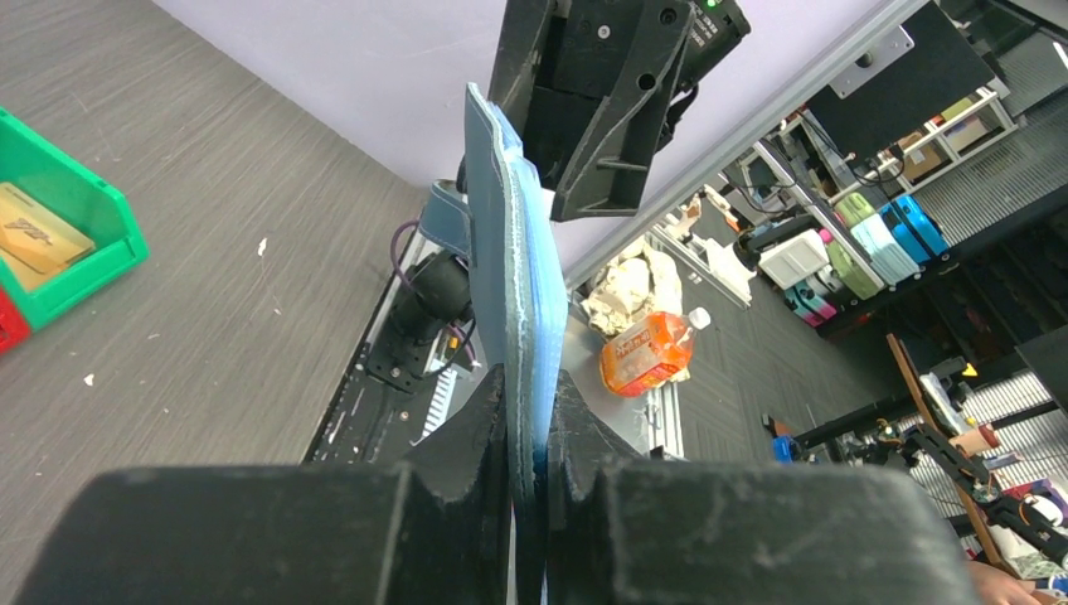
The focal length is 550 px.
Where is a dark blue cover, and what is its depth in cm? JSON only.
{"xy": [913, 230], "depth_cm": 405.5}
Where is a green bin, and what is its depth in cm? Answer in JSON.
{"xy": [61, 183], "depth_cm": 47.3}
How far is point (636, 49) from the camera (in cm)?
24.0
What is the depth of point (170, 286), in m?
0.544
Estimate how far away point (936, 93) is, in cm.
79.7
